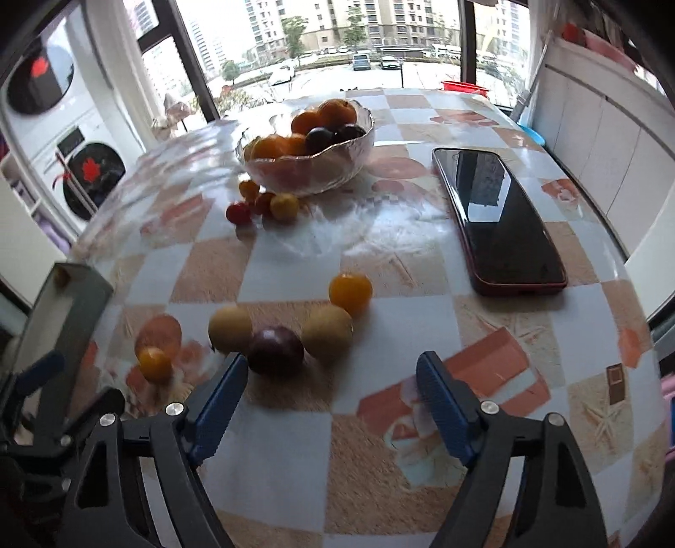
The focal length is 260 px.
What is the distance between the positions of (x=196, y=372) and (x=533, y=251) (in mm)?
229

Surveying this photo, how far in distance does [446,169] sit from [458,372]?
0.551 feet

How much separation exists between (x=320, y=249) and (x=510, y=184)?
17.2cm

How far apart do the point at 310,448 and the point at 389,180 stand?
20.4 centimetres

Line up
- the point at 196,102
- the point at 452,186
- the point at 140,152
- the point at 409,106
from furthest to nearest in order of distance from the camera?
the point at 140,152 → the point at 196,102 → the point at 409,106 → the point at 452,186

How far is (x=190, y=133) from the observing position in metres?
0.436

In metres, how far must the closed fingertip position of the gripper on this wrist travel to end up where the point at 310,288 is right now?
0.048

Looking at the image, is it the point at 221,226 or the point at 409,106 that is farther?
the point at 409,106

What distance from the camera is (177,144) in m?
0.416

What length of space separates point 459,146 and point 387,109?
142 mm

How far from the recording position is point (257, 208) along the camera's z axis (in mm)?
200

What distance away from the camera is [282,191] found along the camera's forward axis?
19.2 centimetres

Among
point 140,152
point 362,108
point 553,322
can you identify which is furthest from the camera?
point 140,152

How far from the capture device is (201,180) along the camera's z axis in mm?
274

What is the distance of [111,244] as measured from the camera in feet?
0.831

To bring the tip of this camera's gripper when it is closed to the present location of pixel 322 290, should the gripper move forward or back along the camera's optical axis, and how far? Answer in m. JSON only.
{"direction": "forward", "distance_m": 0.025}

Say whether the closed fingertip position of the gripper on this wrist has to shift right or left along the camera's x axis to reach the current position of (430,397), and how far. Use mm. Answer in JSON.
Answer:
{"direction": "right", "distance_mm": 40}

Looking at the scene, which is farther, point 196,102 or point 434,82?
point 434,82

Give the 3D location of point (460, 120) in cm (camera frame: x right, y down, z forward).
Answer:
(17.5, -22.7, 26.4)

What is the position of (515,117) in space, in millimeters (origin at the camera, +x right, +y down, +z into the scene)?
(1112, -1032, 1007)

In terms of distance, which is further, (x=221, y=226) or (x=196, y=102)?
(x=196, y=102)

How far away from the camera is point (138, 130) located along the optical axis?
1136mm

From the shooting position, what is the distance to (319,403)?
11.8cm

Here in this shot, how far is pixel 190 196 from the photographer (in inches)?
10.14

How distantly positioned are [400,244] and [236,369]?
0.407ft

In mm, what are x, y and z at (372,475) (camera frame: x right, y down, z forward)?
(19, 85, 94)

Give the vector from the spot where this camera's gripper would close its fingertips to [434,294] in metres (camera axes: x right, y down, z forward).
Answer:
(0.058, -0.033, 0.011)
